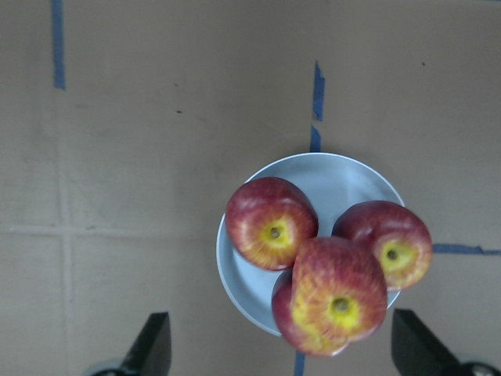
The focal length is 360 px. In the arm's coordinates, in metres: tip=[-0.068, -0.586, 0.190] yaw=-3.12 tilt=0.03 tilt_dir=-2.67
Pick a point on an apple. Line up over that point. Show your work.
Apple: pixel (270, 215)
Going straight down, the gripper lands at: (265, 249)
Gap right in the image ≈ 0.005 m
Gap up in the image ≈ 0.027 m
Image right, in the arm's axes = (cos(yaw), sin(yaw)) = (cos(-3.12), sin(-3.12)) = (-1.000, -0.022)
Image up, in the arm's axes = (-sin(yaw), cos(yaw)) = (0.022, -1.000)
Move = gap right × image right + gap up × image up = 0.005 × (-1.000, -0.022) + 0.027 × (0.022, -1.000) = (-0.004, -0.027) m
Target = tip + move = (-0.068, -0.586) + (-0.004, -0.027) = (-0.072, -0.613) m
Distance to move = √((-0.004)² + (-0.027)²) = 0.027 m
Lined up before the move (within 0.02 m)? 0.027 ≥ 0.02, so no
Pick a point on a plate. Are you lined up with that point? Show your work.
Plate: pixel (337, 182)
Going straight down, the gripper lands at: (265, 249)
Gap right in the image ≈ 0.072 m
Gap up in the image ≈ 0.046 m
Image right, in the arm's axes = (cos(yaw), sin(yaw)) = (cos(-3.12), sin(-3.12)) = (-1.000, -0.022)
Image up, in the arm's axes = (-sin(yaw), cos(yaw)) = (0.022, -1.000)
Move = gap right × image right + gap up × image up = 0.072 × (-1.000, -0.022) + 0.046 × (0.022, -1.000) = (-0.071, -0.048) m
Target = tip + move = (-0.068, -0.586) + (-0.071, -0.048) = (-0.139, -0.634) m
Distance to move = √((-0.071)² + (-0.048)²) = 0.086 m
Lined up (within 0.02 m)? 0.086 ≥ 0.02, so no
